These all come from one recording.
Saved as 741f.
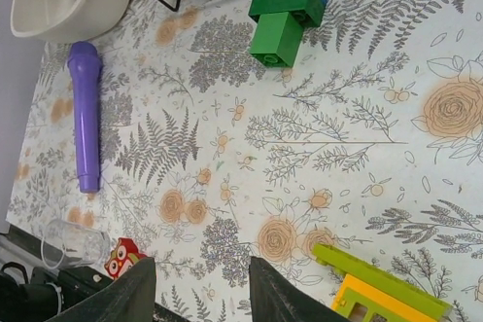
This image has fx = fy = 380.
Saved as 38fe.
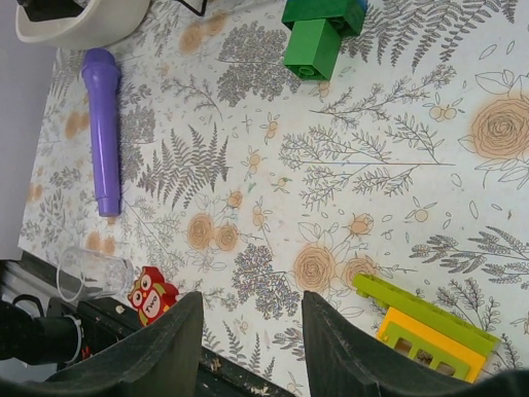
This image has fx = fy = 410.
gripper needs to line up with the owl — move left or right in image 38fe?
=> left
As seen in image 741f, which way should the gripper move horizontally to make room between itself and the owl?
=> right
